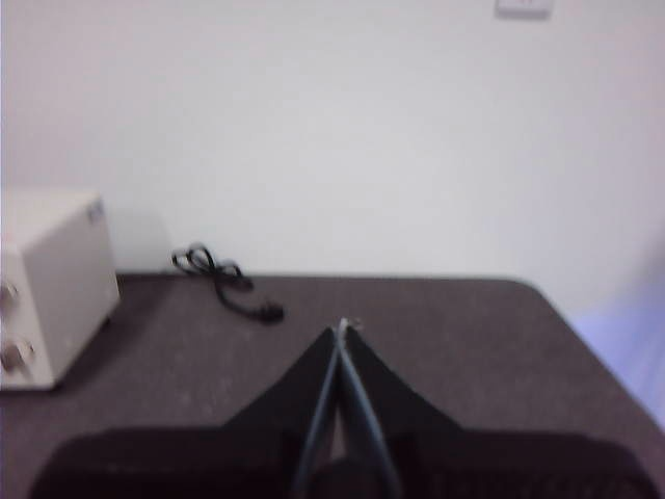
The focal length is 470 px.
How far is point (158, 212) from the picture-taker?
818mm

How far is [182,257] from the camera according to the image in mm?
834

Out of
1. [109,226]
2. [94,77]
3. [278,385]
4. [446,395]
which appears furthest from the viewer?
[109,226]

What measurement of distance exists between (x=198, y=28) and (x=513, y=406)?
68.2cm

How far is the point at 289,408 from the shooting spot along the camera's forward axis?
0.085 meters

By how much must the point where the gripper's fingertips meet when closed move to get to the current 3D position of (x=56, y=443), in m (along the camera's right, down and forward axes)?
(-0.298, 0.180, 0.359)

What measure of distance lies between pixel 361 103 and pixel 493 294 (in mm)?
407

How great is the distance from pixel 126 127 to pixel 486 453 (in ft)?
2.684

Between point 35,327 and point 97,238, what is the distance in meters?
0.167

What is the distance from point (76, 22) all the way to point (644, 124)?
0.904 metres

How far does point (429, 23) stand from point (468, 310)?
1.496 feet

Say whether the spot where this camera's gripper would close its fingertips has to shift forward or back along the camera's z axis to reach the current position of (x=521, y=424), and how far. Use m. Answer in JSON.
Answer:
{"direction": "forward", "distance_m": 0.414}

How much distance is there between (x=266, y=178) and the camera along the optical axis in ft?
2.622

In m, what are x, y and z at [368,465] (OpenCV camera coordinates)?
(0.005, 0.041, 0.088)

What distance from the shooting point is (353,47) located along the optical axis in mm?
717

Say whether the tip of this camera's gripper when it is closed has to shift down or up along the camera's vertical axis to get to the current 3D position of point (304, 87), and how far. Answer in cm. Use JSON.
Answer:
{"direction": "up", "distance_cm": 27.8}

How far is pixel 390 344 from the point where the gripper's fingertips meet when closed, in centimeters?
56.8

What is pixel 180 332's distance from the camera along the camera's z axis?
0.694 metres

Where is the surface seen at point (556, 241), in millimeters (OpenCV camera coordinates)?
(394, -11, 861)

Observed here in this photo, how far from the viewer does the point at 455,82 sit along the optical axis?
742mm

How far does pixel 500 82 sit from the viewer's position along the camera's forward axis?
743 mm

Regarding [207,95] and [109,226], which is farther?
[109,226]

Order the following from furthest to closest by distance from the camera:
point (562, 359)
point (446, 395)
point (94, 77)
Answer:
point (94, 77)
point (562, 359)
point (446, 395)

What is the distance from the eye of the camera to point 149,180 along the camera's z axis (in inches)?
31.22

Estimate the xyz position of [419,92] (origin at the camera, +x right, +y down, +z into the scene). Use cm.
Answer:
(12.5, -24.8, 74.6)

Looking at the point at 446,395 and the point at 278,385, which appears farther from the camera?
the point at 446,395

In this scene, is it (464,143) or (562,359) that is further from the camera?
(464,143)
